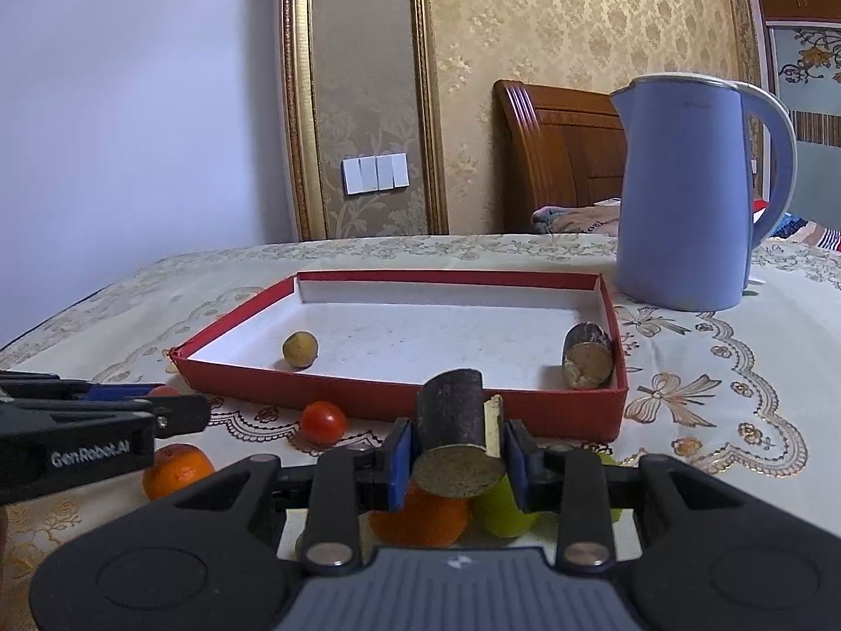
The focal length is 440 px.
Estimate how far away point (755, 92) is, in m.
0.325
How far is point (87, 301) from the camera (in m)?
0.585
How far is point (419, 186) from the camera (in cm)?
115.7
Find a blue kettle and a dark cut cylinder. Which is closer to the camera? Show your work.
Blue kettle: pixel (687, 233), depth: about 37.5 cm
Dark cut cylinder: pixel (452, 464), depth: about 12.3 cm
Comparison: 12.3 < 37.5
Closer to the camera: dark cut cylinder
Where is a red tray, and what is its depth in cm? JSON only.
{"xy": [387, 329], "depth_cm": 38.9}
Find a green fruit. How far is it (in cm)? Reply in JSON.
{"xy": [494, 510], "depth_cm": 17.4}
